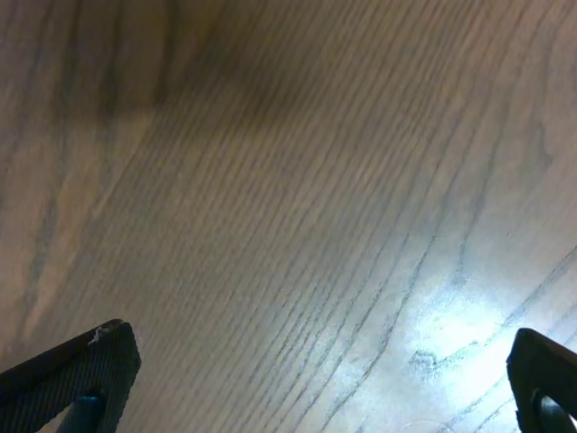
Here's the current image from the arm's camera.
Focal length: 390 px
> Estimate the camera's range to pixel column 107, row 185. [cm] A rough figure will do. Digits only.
20
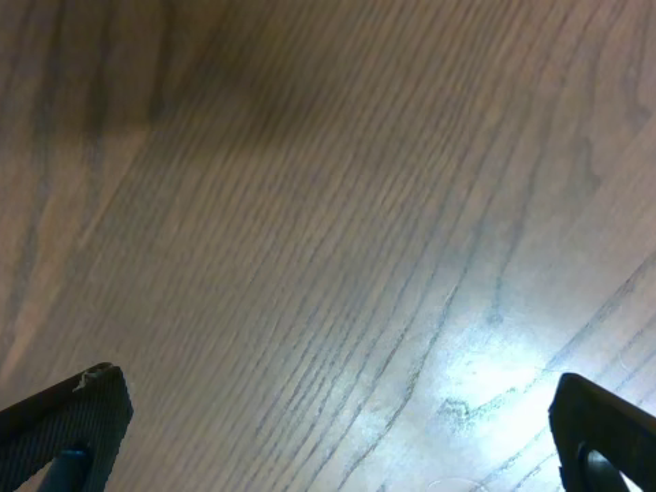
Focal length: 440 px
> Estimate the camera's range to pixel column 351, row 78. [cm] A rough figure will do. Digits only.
19
